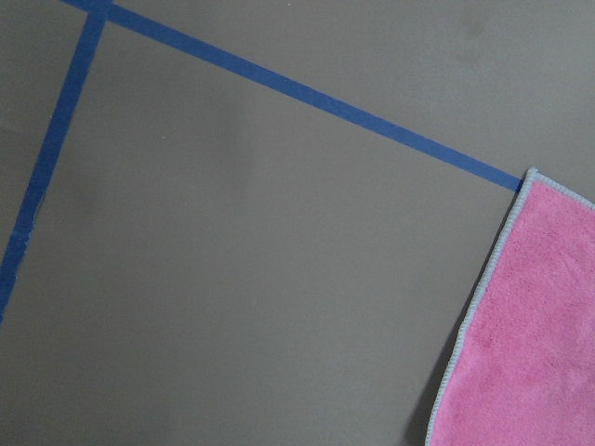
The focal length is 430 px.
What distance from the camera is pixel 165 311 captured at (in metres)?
0.270

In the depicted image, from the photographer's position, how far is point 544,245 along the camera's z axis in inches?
12.78

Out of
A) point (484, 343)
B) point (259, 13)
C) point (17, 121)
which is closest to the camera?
point (17, 121)

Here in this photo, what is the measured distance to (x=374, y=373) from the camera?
30.4cm

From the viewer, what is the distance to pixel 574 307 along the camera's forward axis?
0.335 meters

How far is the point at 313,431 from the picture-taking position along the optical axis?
0.299 metres

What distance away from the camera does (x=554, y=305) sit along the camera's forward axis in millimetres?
331

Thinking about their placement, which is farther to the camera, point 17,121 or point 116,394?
point 116,394

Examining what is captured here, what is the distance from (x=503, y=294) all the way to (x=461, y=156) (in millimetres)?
108

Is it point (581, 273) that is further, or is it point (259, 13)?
point (581, 273)

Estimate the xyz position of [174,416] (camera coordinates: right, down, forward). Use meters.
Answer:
(-0.079, 0.124, 0.277)

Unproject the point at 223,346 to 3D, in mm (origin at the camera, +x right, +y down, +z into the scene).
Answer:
(-48, 79, 280)

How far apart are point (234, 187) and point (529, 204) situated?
0.216m

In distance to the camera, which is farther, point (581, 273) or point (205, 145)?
point (581, 273)

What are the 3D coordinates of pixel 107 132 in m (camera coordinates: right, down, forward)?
(-0.112, -0.054, 0.254)

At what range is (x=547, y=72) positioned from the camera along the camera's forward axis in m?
0.311

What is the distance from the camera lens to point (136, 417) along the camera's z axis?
0.893ft

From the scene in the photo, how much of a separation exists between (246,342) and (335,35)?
207 millimetres

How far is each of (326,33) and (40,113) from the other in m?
0.178

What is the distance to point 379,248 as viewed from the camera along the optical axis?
297mm

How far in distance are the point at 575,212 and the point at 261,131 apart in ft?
0.807

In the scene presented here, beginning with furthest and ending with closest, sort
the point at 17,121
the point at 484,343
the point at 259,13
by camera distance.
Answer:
1. the point at 484,343
2. the point at 259,13
3. the point at 17,121

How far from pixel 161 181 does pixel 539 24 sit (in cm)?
28.5
